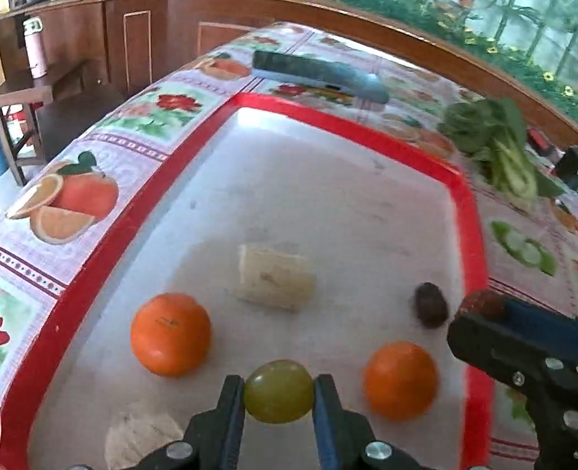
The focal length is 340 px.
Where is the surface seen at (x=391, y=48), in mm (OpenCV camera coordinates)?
(354, -664, 1033)

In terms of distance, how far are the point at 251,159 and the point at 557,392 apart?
0.232m

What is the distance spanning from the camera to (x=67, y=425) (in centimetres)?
11.0

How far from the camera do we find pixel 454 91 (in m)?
0.487

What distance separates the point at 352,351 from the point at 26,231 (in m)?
0.204

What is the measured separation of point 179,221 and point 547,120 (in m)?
1.418

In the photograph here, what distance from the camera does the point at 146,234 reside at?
0.602ft

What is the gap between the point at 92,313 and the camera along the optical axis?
14.3 cm

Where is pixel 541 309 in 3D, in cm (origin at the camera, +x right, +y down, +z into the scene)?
(11.1, 2.7, 11.8)

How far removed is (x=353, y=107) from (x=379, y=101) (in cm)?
5.0

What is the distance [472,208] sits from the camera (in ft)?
0.748

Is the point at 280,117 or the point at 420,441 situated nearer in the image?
the point at 420,441

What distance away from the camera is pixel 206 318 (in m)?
0.140

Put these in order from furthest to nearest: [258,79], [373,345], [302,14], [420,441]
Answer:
[302,14] > [258,79] > [373,345] > [420,441]

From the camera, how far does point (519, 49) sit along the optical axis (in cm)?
93.1

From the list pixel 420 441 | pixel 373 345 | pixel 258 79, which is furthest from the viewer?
pixel 258 79

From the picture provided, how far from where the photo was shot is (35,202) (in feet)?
0.593

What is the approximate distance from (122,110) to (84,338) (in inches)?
8.41

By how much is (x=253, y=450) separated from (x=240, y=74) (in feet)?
1.176

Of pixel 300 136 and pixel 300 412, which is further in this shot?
pixel 300 136

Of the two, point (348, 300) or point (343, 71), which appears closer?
point (348, 300)

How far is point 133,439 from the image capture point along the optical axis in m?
0.094

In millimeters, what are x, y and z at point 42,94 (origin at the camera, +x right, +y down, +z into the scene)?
(-840, -541, 902)
